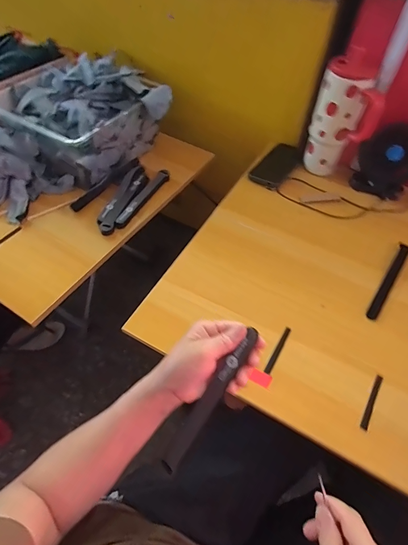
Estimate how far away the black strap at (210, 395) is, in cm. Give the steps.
Endpoints: (254, 329), (163, 467)
Actual span ≈ 19.0 cm
Span in the image = √((254 - 163)² + (467 - 329)²) = 165 px
Focal length ≈ 330 px
Depth = focal length × actual span / span in the image = 330 × 19.0 / 165 = 38.0 cm
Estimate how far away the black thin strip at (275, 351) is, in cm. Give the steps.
Endpoints: (289, 327), (266, 373)
Actual span ≈ 7.7 cm
Span in the image = √((289 - 266)² + (373 - 327)²) = 51 px
Depth = focal length × actual span / span in the image = 330 × 7.7 / 51 = 49.8 cm
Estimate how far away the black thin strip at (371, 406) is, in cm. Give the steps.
Endpoints: (379, 375), (362, 430)
Actual span ≈ 7.7 cm
Span in the image = √((379 - 362)² + (430 - 375)²) = 58 px
Depth = focal length × actual span / span in the image = 330 × 7.7 / 58 = 43.8 cm
